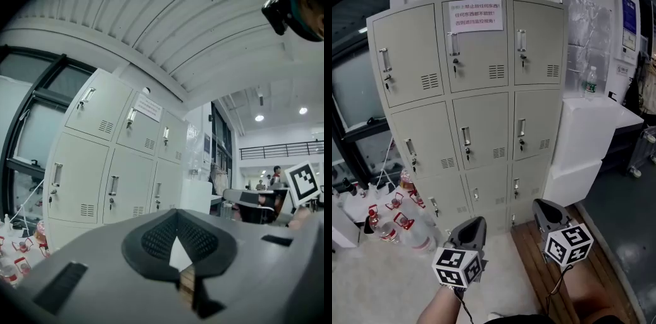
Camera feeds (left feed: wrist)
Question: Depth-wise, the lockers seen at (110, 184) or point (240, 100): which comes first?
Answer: the lockers seen at (110, 184)

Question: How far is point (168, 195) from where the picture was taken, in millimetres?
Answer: 726 millimetres

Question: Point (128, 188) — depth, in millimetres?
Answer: 549 millimetres

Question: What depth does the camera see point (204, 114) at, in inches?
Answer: 85.6 inches

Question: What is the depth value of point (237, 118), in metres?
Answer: 4.102 metres

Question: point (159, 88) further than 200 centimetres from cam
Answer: nope

